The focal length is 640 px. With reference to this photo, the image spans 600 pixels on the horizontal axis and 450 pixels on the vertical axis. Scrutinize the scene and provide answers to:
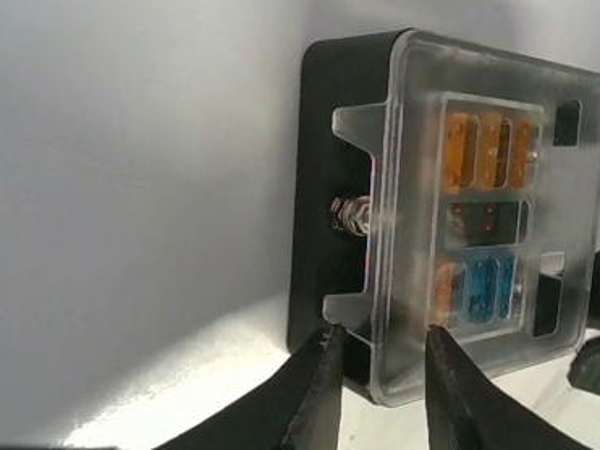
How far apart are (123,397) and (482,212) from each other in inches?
3.72

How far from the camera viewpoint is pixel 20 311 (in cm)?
13.2

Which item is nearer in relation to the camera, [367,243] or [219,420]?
[219,420]

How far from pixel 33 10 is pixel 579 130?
136 millimetres

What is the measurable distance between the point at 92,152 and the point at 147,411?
0.060m

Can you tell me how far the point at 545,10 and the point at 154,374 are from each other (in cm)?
17.0

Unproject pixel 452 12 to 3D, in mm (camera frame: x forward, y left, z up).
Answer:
(185, -45, 63)

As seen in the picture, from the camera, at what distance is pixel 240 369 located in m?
0.163

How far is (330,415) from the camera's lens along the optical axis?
121 mm

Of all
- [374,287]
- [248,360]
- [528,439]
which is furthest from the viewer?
[248,360]

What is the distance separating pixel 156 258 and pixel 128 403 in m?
0.034

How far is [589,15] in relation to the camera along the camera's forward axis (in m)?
0.225

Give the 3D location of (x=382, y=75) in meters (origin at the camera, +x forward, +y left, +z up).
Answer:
(0.132, -0.017, 0.031)

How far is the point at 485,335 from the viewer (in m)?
0.160

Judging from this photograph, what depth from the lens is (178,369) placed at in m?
0.153

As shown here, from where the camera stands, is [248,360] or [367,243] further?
[248,360]

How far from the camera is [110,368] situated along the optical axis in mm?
144

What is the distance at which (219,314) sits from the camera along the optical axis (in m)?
0.157

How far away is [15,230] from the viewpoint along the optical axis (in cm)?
12.9

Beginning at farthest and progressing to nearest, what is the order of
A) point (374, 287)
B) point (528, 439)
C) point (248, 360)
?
point (248, 360) > point (374, 287) > point (528, 439)

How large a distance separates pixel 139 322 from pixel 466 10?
0.423ft

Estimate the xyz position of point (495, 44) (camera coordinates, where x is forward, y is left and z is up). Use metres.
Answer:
(0.199, -0.063, 0.058)

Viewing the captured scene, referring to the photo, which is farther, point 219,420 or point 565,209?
point 565,209
